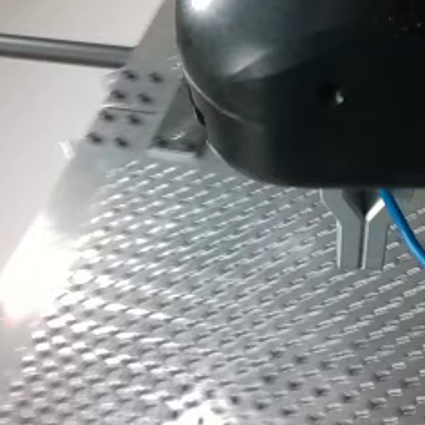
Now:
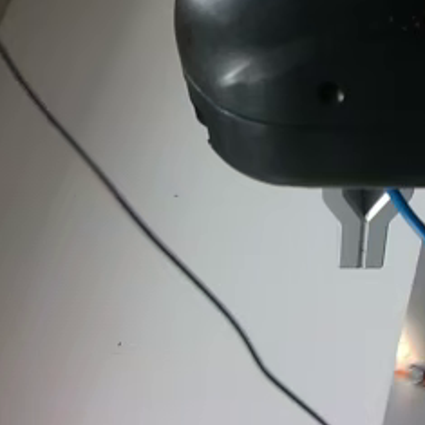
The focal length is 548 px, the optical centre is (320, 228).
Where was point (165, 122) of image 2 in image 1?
out of view
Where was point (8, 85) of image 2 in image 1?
out of view
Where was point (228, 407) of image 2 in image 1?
out of view
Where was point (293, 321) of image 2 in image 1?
out of view
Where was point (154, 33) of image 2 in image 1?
out of view
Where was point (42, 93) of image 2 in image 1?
out of view
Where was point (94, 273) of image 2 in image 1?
out of view
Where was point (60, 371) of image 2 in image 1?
out of view
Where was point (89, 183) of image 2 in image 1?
out of view
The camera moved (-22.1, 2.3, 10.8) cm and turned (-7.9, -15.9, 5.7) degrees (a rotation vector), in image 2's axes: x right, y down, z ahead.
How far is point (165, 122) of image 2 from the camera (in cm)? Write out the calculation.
In image 1: out of view, so can't triangulate
Depth by eye ~ 58.3 cm
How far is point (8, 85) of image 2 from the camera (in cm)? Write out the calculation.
In image 1: out of view, so can't triangulate
Depth by eye ~ 73.1 cm
